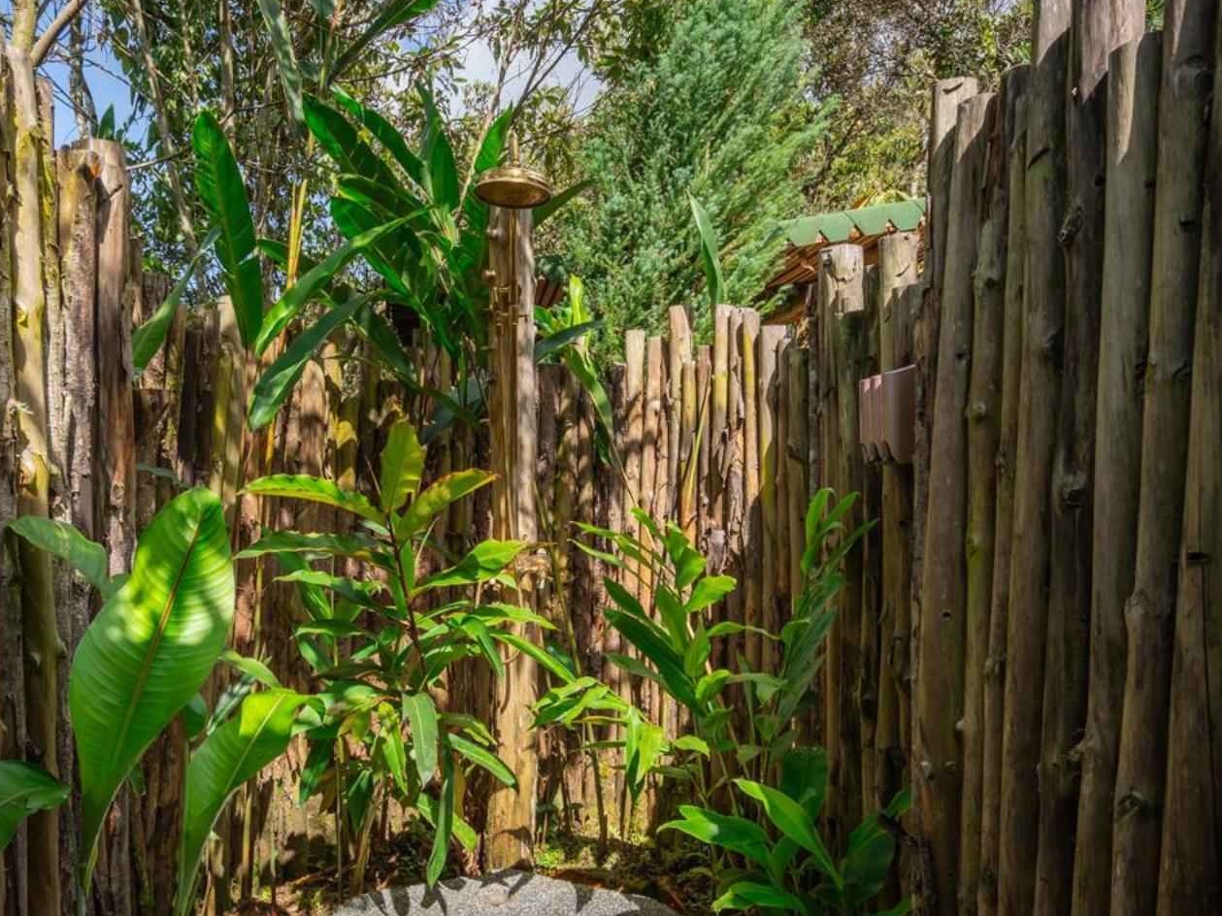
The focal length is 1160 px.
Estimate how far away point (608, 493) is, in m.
3.917
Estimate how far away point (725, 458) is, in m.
3.742
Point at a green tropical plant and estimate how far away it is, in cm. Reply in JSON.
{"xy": [396, 641], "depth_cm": 305.5}
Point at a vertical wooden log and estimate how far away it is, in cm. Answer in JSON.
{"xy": [39, 595], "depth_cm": 209.0}
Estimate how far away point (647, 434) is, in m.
3.873
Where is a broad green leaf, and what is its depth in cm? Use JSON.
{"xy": [148, 647], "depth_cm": 153.6}
